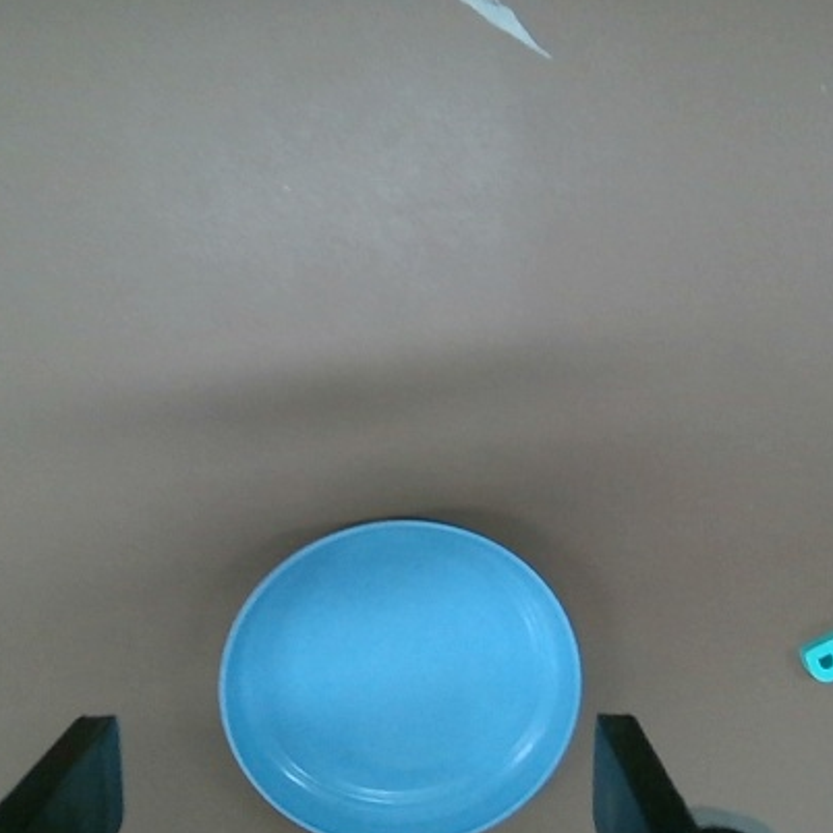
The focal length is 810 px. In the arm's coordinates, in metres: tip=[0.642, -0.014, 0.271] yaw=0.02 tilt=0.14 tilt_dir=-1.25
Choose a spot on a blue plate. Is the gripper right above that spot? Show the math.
Blue plate: pixel (400, 664)
Spot straight below the gripper: (369, 434)
Error right in the image: about 0.013 m
Error up in the image: about -0.132 m
Image right, in the arm's axes = (cos(yaw), sin(yaw)) = (cos(0.02), sin(0.02)) = (1.000, 0.020)
Image up, in the arm's axes = (-sin(yaw), cos(yaw)) = (-0.020, 1.000)
Move = error right * image right + error up * image up = 0.013 * (1.000, 0.020) + (-0.132) * (-0.020, 1.000) = (0.016, -0.132) m
Goal = tip + move = (0.642, -0.014) + (0.016, -0.132) = (0.658, -0.146) m
Distance to move = sqrt(0.016^2 + (-0.132)^2) = 0.133 m
Lined up (within 0.02 m)? 0.133 >= 0.02, so no
